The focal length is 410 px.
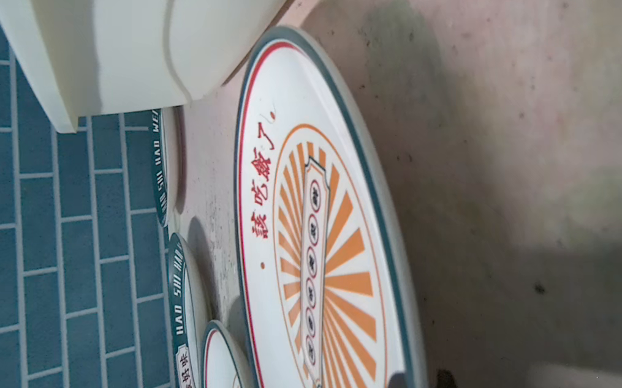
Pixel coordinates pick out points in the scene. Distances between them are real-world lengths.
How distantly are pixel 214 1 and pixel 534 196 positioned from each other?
0.139 metres

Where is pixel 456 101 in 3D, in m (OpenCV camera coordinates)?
(0.036, -0.021, 0.096)

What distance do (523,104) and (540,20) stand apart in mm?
16

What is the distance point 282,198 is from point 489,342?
113 mm

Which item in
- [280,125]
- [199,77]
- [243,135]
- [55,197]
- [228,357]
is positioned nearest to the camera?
[280,125]

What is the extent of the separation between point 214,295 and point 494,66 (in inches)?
14.39

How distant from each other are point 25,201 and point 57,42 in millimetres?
604

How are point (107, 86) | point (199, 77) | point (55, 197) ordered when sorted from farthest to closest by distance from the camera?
point (55, 197), point (199, 77), point (107, 86)

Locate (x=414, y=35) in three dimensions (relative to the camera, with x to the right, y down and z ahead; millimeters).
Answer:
(29, -41, 109)

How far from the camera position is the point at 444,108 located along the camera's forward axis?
0.329ft

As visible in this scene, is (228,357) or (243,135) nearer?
(243,135)

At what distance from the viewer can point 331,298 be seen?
15.4cm

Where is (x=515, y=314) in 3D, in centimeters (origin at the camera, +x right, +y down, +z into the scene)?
(4.5, 2.6, 8.7)

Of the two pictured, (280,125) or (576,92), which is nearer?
(576,92)

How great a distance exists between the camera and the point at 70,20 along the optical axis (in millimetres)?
156

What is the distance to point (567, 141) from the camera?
0.229ft

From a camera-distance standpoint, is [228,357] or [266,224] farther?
[228,357]

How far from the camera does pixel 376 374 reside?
127 millimetres

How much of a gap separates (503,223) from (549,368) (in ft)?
0.096

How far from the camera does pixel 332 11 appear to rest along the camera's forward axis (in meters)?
0.159

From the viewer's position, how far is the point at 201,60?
24.1cm

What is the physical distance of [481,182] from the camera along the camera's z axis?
91 millimetres

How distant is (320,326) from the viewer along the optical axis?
0.549ft
